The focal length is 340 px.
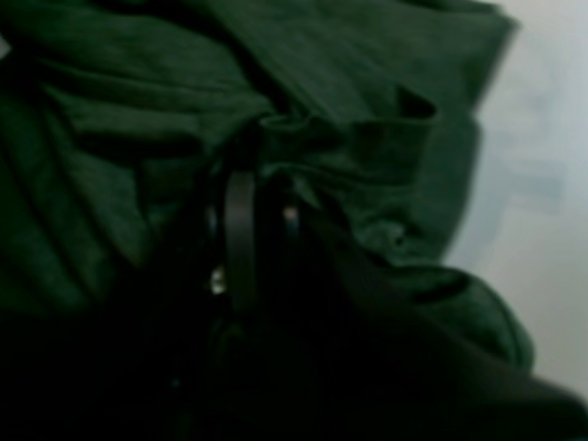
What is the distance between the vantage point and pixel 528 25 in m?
0.134

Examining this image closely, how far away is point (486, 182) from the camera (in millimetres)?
133

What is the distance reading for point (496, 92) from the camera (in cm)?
13.4

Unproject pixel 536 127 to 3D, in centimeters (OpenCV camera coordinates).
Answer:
(8.9, -3.4, 13.3)

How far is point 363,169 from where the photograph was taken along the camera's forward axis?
0.122 meters

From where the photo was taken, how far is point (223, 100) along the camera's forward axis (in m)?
0.128

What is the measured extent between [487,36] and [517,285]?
0.311ft

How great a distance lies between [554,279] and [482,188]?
41mm

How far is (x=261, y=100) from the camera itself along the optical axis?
0.127m

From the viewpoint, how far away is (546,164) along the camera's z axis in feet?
0.434

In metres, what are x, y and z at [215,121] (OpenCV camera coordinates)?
(-0.031, -0.038, 0.128)

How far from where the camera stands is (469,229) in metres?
0.131

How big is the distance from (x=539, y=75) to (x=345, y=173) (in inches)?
3.26

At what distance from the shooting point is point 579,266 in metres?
0.130

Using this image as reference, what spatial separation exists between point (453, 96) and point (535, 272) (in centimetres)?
7.2

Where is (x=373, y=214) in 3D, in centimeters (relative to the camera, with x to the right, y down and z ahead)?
(2.8, -0.2, 12.3)

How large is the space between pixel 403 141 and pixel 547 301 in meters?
0.079

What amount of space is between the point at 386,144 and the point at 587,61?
8.0 cm
